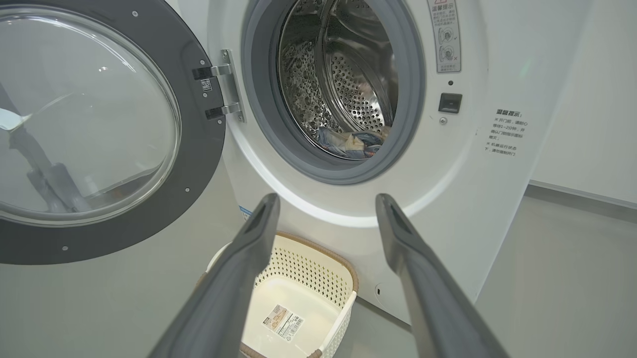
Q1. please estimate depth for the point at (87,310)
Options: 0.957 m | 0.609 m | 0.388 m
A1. 0.609 m

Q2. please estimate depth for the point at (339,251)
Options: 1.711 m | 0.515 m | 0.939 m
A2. 0.515 m

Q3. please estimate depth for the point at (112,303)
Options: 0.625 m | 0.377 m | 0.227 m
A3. 0.625 m

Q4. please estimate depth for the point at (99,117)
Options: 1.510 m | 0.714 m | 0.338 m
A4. 0.338 m

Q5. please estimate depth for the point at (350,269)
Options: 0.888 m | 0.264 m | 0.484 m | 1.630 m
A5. 0.484 m

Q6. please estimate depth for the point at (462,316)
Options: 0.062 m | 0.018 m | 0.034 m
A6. 0.062 m

